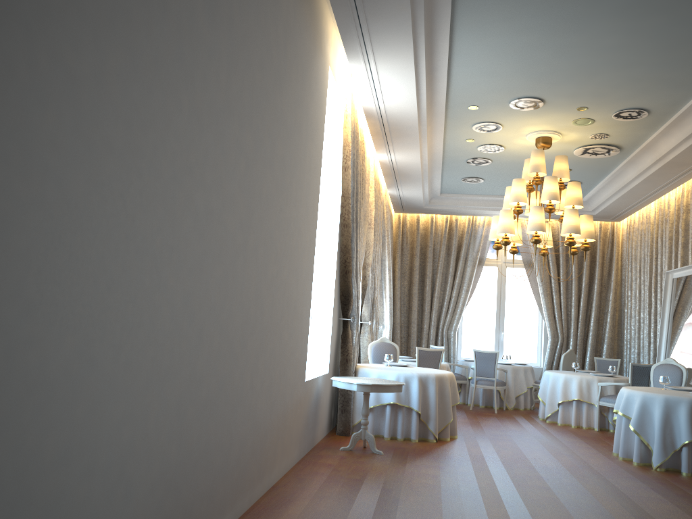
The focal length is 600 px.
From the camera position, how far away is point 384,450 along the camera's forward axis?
669cm

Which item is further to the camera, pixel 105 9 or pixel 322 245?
pixel 322 245

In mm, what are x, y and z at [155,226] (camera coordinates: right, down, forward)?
(-833, -147, 2625)

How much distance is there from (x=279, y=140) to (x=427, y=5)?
6.55 ft

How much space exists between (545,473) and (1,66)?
5983 mm

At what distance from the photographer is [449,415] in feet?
24.9

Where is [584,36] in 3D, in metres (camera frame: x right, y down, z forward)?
(2.34, -2.19, 5.88)

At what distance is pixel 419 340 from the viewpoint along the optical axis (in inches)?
537

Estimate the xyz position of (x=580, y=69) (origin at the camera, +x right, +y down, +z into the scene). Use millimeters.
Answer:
(2577, -2086, 6596)

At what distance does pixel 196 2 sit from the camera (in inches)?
115

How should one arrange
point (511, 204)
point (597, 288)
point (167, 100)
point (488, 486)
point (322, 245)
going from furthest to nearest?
point (597, 288) → point (511, 204) → point (322, 245) → point (488, 486) → point (167, 100)

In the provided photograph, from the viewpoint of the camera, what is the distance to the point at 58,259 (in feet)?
6.44

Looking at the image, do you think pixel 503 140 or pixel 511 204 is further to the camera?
pixel 503 140

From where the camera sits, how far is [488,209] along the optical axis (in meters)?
12.9

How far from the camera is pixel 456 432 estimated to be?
7.82m

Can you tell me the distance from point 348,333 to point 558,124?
409cm

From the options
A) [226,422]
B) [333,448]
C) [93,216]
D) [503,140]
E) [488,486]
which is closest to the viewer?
[93,216]

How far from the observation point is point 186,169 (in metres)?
2.92

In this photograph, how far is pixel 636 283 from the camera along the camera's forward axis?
40.2ft

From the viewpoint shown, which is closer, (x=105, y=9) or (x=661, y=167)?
(x=105, y=9)

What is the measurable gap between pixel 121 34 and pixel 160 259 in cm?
95

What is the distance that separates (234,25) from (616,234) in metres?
11.8

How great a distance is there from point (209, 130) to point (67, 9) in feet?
4.12
